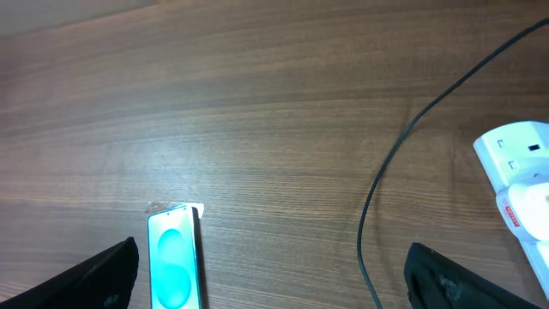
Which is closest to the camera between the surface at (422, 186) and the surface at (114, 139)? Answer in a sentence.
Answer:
I'd say the surface at (422, 186).
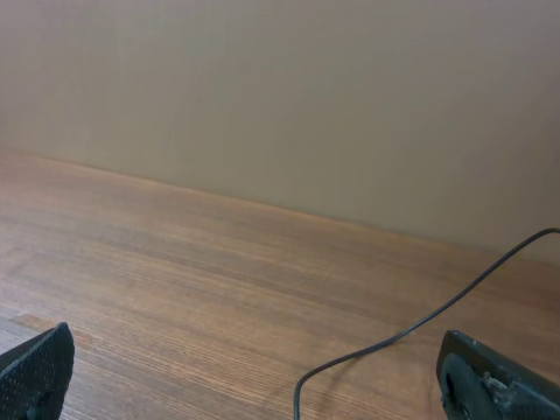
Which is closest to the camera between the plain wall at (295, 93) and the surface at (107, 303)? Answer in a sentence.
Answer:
I'd say the surface at (107, 303).
